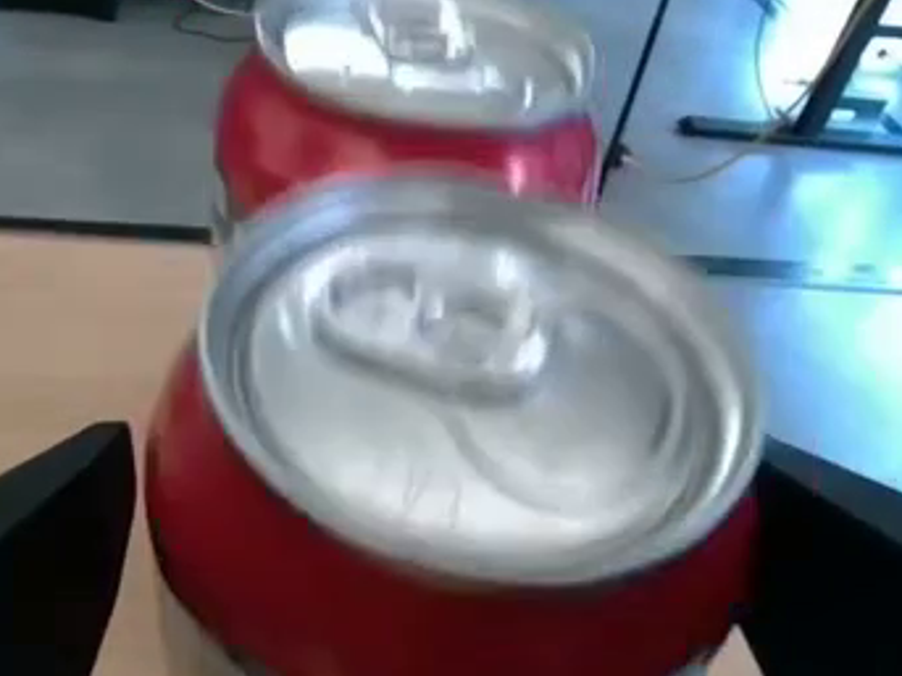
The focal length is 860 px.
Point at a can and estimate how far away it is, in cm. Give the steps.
Position in the image: (451, 448)
Opposite edges: (145, 483), (748, 483)
Size in the image = 748 − 145 = 603 px
Actual size ≈ 5.7 cm
Distance from the camera = focal length × actual size ÷ size in the image = 860 × 5.7 ÷ 603 = 8.1 cm
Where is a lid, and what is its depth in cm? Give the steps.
Position in the image: (474, 369)
Opposite edges: (202, 318), (758, 448)
Size in the image = √((758 − 202)² + (448 − 318)²) = 571 px
Actual size ≈ 5.4 cm
Distance from the camera = focal length × actual size ÷ size in the image = 860 × 5.4 ÷ 571 = 8.1 cm
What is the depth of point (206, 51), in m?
2.446
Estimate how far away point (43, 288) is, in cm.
26.4
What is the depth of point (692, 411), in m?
0.082
